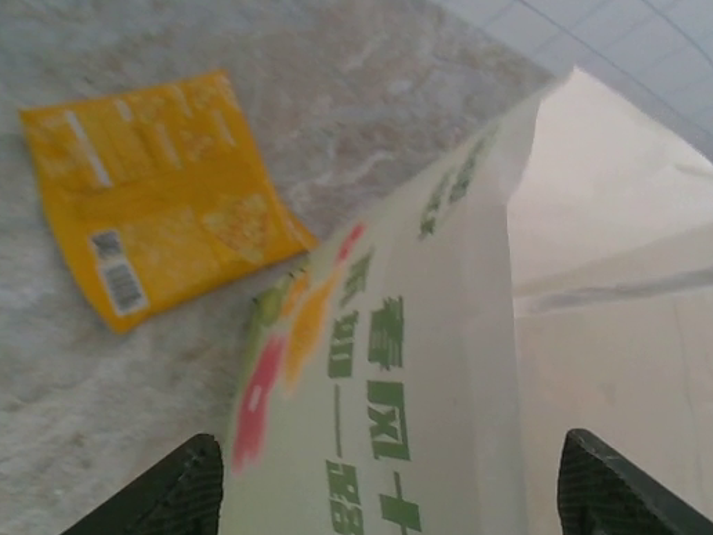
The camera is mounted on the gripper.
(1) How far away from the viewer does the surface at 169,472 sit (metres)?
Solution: 0.08 metres from the camera.
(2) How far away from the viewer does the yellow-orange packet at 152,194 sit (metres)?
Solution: 0.32 metres from the camera.
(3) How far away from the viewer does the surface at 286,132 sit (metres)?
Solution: 0.41 metres from the camera.
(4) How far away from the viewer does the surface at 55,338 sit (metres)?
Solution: 0.29 metres from the camera.
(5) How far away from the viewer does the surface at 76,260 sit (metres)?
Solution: 0.30 metres from the camera.
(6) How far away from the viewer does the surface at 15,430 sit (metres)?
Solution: 0.27 metres from the camera.
